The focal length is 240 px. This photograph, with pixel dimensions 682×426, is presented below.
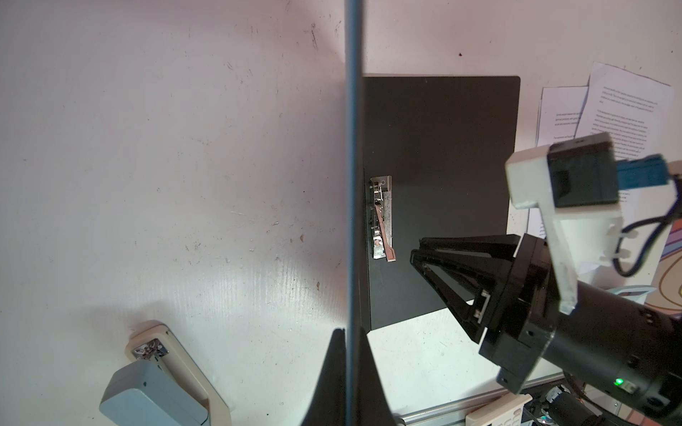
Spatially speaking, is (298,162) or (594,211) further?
(298,162)

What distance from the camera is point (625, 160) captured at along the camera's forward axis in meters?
0.122

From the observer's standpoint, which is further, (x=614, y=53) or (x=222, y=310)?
(x=614, y=53)

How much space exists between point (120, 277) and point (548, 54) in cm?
57.8

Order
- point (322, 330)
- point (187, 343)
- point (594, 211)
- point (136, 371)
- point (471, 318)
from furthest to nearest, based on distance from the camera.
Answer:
point (322, 330) → point (187, 343) → point (136, 371) → point (471, 318) → point (594, 211)

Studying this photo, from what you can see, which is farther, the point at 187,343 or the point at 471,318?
the point at 187,343

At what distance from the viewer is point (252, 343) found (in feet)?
0.972

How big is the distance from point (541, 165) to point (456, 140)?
193 millimetres

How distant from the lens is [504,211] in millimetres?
366

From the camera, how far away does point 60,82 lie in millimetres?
196

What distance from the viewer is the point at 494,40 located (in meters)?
0.298

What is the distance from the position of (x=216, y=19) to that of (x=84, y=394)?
0.377m

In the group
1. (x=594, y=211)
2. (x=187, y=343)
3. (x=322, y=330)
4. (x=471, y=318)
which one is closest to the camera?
(x=594, y=211)

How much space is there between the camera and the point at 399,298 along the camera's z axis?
13.56 inches

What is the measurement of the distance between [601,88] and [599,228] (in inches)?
15.84

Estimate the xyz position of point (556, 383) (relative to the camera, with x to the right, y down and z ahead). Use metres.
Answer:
(0.455, 0.336, 0.509)

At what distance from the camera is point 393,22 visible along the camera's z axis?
0.848 ft

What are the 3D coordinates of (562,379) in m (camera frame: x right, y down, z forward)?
(0.474, 0.334, 0.517)

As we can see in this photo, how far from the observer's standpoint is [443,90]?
0.293 m

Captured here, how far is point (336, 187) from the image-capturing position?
11.08 inches

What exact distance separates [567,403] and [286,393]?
559 mm

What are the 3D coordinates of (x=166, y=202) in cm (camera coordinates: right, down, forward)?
(-17.2, -1.0, 23.7)

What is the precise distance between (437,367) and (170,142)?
47.5cm
